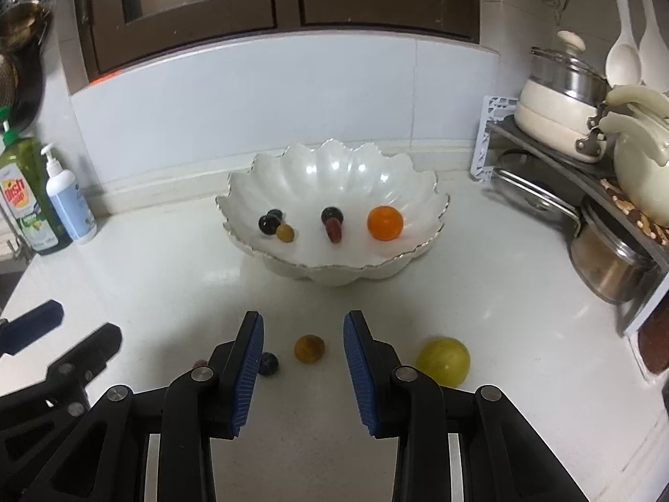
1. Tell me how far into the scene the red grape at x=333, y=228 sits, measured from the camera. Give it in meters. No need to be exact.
about 0.36 meters
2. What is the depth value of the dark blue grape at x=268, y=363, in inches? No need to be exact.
about 9 inches
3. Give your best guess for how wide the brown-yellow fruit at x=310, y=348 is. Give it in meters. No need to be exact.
about 0.03 meters
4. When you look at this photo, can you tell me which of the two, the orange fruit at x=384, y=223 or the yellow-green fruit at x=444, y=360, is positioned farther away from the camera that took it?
the orange fruit
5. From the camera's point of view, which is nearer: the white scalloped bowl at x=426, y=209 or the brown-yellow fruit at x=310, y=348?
the brown-yellow fruit
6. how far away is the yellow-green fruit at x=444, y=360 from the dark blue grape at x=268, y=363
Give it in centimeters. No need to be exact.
about 15 centimeters
